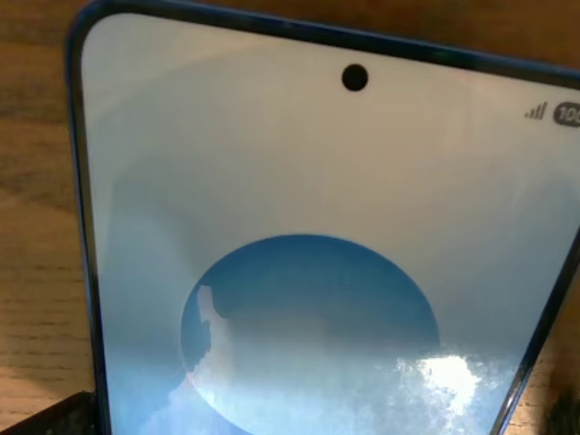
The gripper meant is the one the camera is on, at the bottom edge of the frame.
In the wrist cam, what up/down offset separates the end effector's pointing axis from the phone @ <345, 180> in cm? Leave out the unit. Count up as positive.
5.3
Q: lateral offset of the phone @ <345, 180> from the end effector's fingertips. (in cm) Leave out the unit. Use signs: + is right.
0.3
